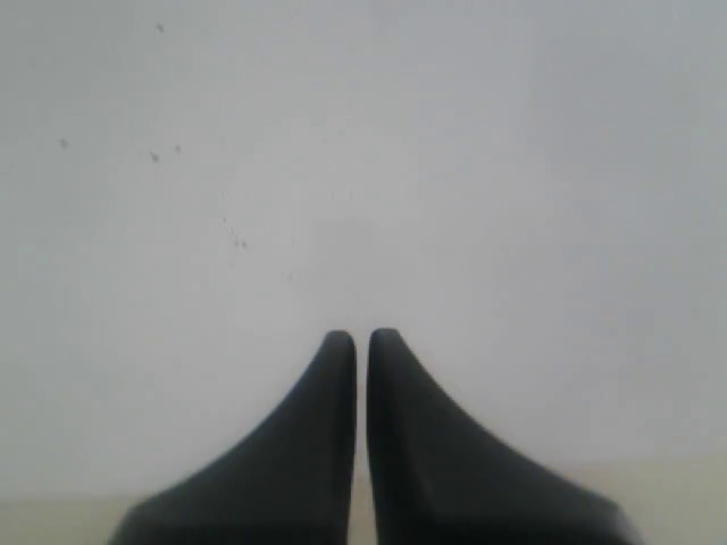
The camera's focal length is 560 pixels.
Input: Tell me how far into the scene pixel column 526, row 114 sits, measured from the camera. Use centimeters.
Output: Maybe 75.2 cm.
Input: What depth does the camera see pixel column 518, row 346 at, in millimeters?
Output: 819 mm, roughly.
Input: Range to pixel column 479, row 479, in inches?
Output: It's about 2.4 in away.
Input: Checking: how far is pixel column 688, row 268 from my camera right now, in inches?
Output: Roughly 33.6 in from the viewpoint.
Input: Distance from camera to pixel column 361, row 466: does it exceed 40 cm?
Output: yes
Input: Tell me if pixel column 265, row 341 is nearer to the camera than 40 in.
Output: yes
